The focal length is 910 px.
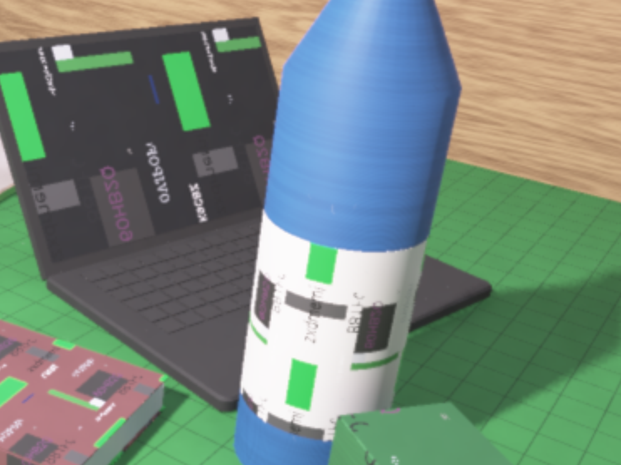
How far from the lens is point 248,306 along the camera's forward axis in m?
0.70

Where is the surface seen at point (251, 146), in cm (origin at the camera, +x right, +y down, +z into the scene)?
(-5.6, -8.2, 87.9)

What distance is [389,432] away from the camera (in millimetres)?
467

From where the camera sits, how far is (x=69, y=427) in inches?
19.88

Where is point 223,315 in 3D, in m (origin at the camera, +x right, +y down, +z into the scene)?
(-0.065, 0.062, 0.682)

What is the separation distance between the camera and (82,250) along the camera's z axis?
2.375ft

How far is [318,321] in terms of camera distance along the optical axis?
48.0cm

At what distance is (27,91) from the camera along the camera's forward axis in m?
0.71

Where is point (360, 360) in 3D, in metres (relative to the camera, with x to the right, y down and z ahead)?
(0.026, 0.068, 0.492)

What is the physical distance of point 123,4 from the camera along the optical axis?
1299mm

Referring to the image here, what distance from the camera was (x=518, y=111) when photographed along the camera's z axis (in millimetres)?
1101

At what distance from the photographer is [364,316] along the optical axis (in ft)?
1.58
